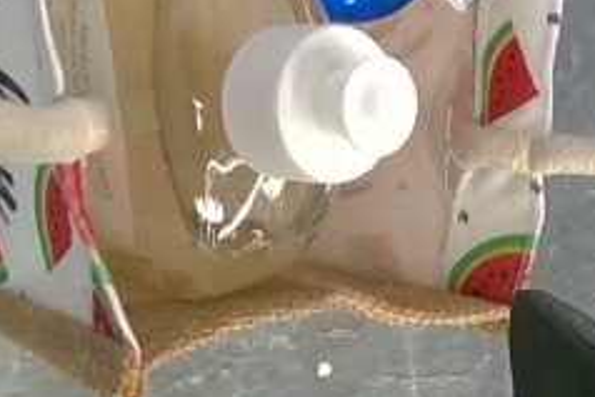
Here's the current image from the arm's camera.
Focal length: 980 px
Operator: With the gripper opened to 2 cm, will the white cap at [318, 103] fit between the fingers? Answer yes or no.
Robot: no
